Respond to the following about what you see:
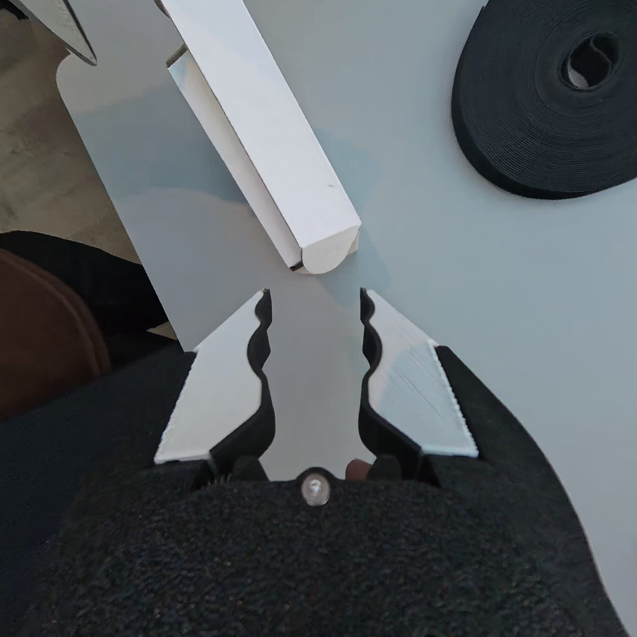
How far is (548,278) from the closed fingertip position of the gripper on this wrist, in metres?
0.241

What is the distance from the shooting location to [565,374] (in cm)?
26.4

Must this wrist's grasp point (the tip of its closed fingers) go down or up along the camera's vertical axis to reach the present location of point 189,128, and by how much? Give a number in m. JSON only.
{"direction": "up", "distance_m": 0.181}

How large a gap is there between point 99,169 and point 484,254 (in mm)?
414

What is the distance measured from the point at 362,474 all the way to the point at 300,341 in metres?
0.165

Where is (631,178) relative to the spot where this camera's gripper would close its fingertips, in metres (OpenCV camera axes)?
(0.254, -0.099, 0.064)

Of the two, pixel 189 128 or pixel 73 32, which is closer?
pixel 73 32

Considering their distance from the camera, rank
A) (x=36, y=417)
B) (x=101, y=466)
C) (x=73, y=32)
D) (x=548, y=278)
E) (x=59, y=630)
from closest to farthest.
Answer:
(x=59, y=630) < (x=101, y=466) < (x=73, y=32) < (x=36, y=417) < (x=548, y=278)

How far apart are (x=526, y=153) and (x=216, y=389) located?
0.296 meters

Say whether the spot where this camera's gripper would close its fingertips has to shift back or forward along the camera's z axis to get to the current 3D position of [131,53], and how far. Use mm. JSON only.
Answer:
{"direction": "forward", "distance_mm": 118}

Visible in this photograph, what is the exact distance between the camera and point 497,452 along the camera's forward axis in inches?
2.46

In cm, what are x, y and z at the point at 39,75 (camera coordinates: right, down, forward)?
(-108.8, -94.8, 104.3)

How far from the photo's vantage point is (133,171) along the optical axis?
289 mm

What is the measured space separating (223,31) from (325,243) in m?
0.124

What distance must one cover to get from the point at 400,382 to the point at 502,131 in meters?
0.260

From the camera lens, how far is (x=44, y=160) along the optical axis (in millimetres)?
1095

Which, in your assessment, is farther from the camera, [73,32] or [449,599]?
[73,32]

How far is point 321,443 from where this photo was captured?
12.16 inches

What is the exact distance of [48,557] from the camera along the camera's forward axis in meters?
0.194

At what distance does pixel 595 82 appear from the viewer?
0.726 ft

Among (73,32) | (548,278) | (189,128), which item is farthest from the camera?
(189,128)

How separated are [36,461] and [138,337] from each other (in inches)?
8.53

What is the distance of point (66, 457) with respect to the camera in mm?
217

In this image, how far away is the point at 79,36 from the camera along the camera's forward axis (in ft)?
0.429

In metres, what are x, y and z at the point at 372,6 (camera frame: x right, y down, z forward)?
(0.048, -0.278, 0.238)

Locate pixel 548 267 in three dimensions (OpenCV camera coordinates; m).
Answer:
(0.217, -0.048, 0.251)

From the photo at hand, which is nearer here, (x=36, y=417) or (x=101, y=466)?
(x=101, y=466)
